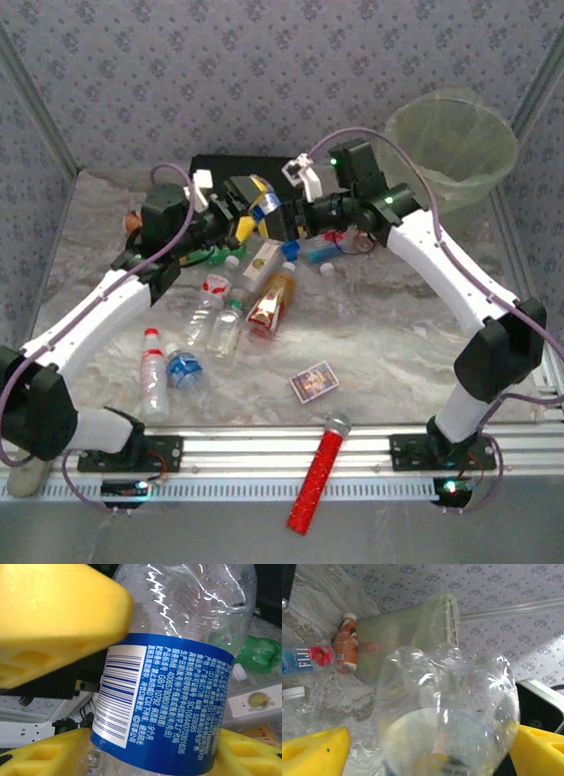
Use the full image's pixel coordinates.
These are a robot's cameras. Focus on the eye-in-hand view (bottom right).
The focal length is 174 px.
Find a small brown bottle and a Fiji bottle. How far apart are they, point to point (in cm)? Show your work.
Small brown bottle: at (346, 648), depth ≈ 39.8 cm
Fiji bottle: at (308, 657), depth ≈ 30.0 cm
Offset across the image ≈ 3.5 cm
Depth offset = 39.8 − 30.0 = 9.8 cm
Total distance = √(offset across the image² + depth offset²) = √(3.5² + 9.8²) = 10.4 cm
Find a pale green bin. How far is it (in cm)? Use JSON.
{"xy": [414, 630], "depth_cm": 42.1}
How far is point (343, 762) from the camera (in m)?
0.088
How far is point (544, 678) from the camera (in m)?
0.671
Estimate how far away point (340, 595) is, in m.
0.465
